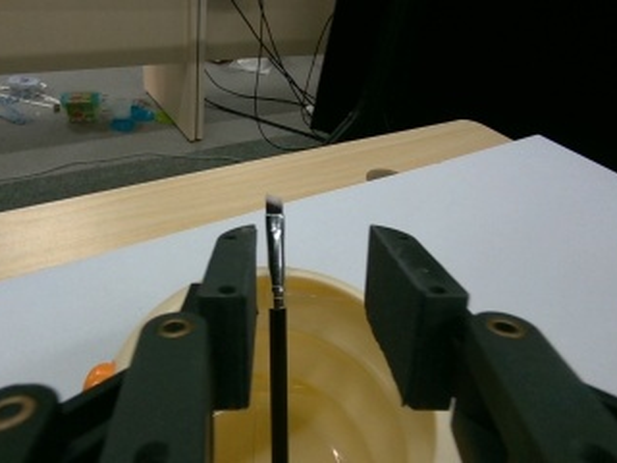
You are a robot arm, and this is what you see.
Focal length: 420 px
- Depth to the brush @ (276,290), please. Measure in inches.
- 4 inches
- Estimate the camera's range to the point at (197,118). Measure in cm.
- 165 centimetres
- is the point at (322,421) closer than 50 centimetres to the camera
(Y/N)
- Y
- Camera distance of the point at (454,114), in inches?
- 47 inches
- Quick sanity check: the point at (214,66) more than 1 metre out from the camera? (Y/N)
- Y
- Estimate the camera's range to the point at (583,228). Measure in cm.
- 40 centimetres
